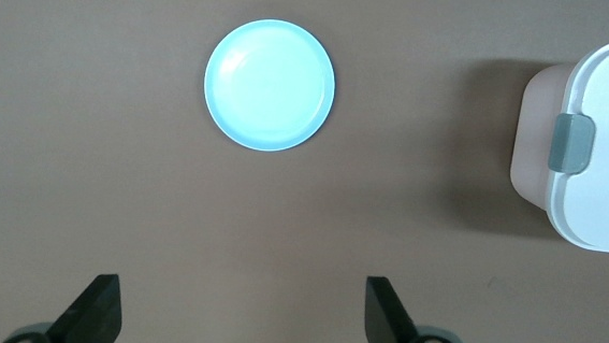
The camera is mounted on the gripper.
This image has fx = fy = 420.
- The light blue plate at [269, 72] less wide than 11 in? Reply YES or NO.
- YES
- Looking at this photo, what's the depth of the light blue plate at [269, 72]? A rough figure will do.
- In this image, the depth of the light blue plate at [269, 72] is roughly 60 cm.
